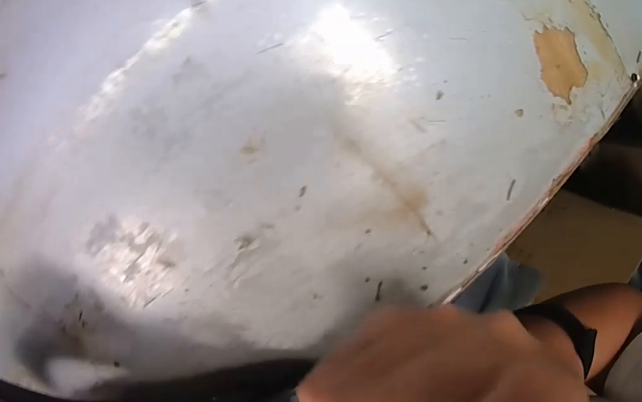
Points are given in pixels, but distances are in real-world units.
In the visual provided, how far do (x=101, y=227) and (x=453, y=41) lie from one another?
0.608ft

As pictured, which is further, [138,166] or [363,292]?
[363,292]

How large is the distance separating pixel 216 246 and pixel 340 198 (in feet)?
0.196

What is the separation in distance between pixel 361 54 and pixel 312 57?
2.2cm

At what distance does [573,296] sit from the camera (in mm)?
244

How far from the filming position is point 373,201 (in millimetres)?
178

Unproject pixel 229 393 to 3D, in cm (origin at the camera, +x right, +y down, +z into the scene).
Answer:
(-4.3, 9.3, 17.0)

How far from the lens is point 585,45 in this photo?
17.7 cm

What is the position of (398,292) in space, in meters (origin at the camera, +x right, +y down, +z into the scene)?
(0.039, 0.046, 0.192)

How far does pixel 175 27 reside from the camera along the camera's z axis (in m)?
0.147

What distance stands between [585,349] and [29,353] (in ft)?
1.135

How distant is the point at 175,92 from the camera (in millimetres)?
154

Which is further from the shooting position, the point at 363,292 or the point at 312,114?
the point at 363,292

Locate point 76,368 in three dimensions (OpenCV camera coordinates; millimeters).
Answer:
(-137, 96, 176)

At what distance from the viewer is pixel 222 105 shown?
0.158 metres

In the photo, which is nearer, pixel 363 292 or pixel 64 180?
pixel 64 180

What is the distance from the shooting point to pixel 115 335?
0.578 feet

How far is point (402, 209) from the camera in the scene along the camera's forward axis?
0.181 m

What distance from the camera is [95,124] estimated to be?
0.150 m

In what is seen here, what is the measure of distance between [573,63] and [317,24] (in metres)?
0.145

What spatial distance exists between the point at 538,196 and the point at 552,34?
3.51 inches
